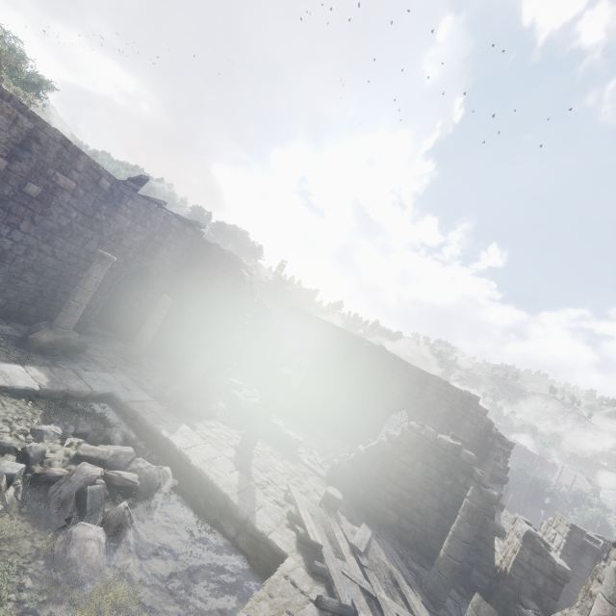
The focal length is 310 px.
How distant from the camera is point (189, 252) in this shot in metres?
17.7

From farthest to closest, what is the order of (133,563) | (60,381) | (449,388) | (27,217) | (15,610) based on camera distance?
(449,388)
(27,217)
(60,381)
(133,563)
(15,610)

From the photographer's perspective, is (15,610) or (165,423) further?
(165,423)

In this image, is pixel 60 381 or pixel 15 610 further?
pixel 60 381

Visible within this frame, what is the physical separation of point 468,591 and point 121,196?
19790 millimetres

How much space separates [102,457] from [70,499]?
3.27ft

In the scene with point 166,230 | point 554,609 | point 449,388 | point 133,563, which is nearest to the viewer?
point 133,563

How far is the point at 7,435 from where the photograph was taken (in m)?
6.34

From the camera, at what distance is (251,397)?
1493 cm

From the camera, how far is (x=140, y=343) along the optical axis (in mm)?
13789

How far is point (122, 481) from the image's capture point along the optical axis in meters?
6.55

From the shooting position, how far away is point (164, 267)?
16.7 metres

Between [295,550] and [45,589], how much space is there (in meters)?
4.70

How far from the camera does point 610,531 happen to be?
129ft

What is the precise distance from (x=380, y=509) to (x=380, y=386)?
10.9m

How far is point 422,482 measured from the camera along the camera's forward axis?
11508 mm

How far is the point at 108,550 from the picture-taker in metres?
5.34

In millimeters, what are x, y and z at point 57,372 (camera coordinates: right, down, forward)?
(-7384, 1885, 9070)

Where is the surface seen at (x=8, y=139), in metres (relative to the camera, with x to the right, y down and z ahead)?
(-9.25, -5.21, 9.50)

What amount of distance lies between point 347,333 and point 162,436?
54.9 ft

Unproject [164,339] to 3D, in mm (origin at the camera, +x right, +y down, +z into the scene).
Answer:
(-7957, 1730, 17031)

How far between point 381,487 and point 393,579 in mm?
3987

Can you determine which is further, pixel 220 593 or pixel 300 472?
pixel 300 472
